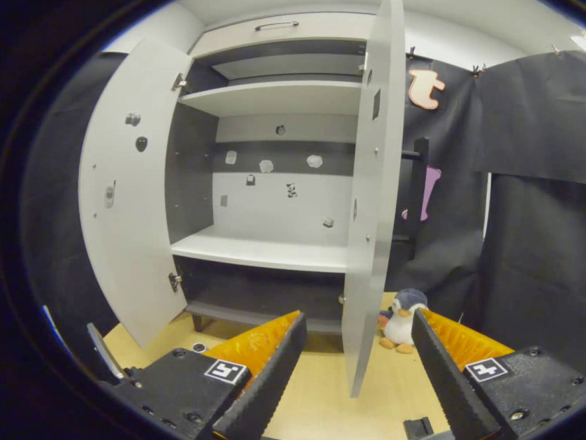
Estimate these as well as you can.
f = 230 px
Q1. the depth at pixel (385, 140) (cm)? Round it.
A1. Maybe 17 cm.

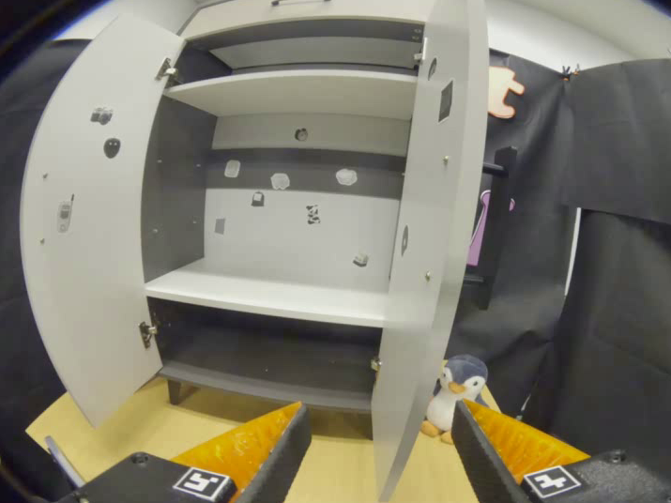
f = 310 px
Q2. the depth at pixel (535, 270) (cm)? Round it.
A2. Maybe 94 cm.

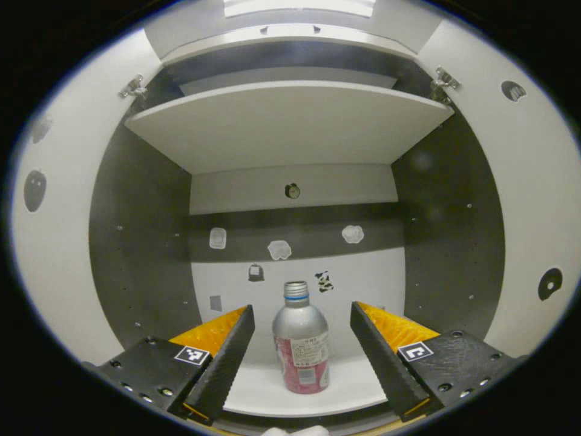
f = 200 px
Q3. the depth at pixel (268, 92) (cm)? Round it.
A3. Maybe 18 cm.

